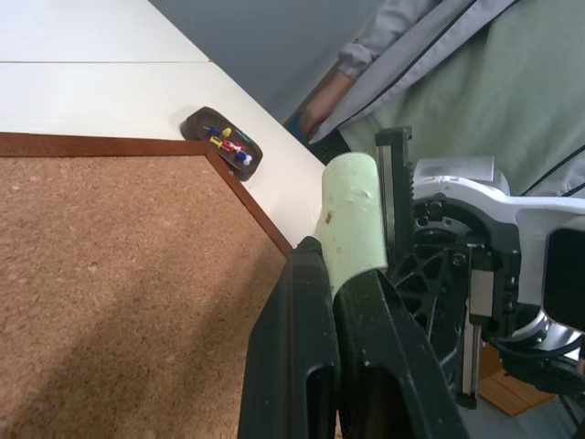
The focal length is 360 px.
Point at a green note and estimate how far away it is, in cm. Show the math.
Position in the image: (352, 219)
Edges: (317, 228), (383, 222)
Apparent span = sqrt((383 - 317)^2 + (228 - 222)^2) = 66 px
Actual span ≈ 1.6 cm
Depth = focal length * actual span / apparent span = 360 * 1.6 / 66 = 8.7 cm
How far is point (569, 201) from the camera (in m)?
0.127
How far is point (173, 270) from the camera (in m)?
0.219
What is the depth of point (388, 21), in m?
0.687
